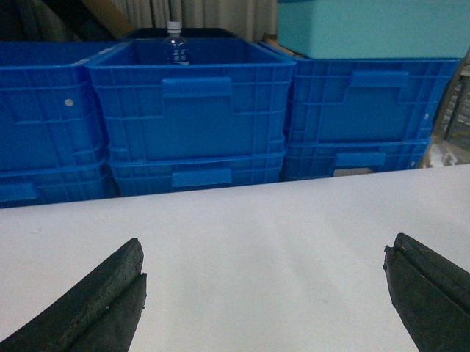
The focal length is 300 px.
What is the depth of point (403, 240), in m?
0.094
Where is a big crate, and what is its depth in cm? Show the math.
Position in the image: (217, 105)
Edge pixels: (101, 103), (286, 92)
Apparent span = √((286 − 101)² + (103 − 92)²) = 185 px
Actual span ≈ 29.0 cm
Depth = focal length × actual span / apparent span = 300 × 29.0 / 185 = 47.0 cm
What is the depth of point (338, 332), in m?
0.298
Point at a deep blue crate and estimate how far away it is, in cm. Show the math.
Position in the image: (165, 176)
Edge pixels: (115, 180), (280, 168)
Apparent span = √((280 − 115)² + (180 − 168)²) = 165 px
Actual span ≈ 29.6 cm
Depth = focal length × actual span / apparent span = 300 × 29.6 / 165 = 53.8 cm
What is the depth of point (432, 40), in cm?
51.6
